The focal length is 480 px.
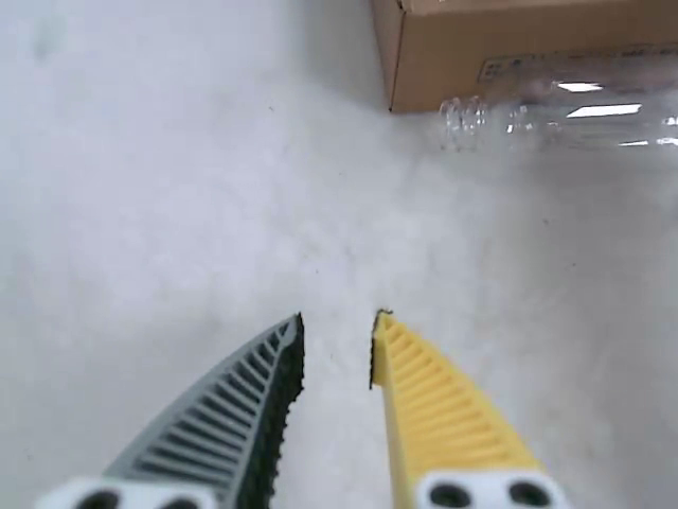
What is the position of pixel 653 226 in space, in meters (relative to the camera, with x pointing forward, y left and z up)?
(0.190, -0.124, 0.012)

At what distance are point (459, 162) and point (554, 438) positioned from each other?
11.0 cm

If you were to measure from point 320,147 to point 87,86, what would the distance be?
0.11m

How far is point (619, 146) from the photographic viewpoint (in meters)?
0.20

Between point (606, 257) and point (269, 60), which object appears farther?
point (269, 60)

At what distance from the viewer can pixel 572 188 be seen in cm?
19.7

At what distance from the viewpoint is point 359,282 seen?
18.1cm

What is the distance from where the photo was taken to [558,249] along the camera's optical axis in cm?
18.6

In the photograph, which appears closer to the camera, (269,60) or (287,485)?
(287,485)

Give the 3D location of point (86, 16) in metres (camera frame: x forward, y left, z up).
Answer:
(0.239, 0.127, 0.119)

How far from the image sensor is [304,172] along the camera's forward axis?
201 millimetres

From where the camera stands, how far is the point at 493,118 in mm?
207

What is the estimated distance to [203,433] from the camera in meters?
0.09

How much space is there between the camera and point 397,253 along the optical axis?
185 mm

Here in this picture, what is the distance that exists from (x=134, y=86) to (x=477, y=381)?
0.638 ft

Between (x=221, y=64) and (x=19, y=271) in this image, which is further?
(x=221, y=64)

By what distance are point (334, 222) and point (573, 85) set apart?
110 millimetres
